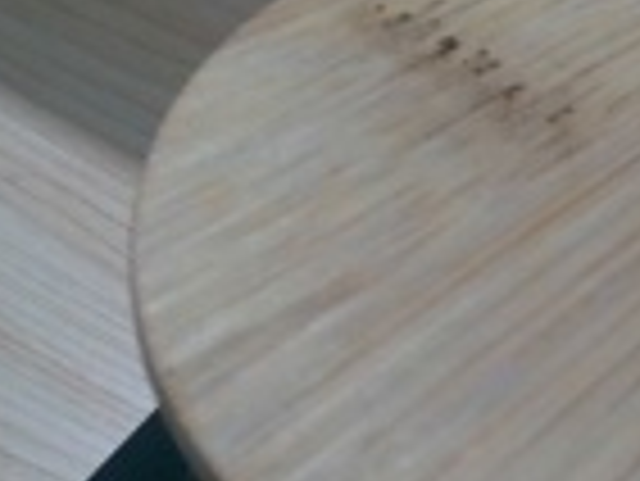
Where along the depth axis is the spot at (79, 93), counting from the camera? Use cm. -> 27.6 cm
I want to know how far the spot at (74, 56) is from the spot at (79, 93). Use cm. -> 1.9 cm
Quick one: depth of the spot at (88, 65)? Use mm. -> 286 mm
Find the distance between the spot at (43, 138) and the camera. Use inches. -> 10.3 in
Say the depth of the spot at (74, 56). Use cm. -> 29.1 cm
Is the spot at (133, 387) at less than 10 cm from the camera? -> No
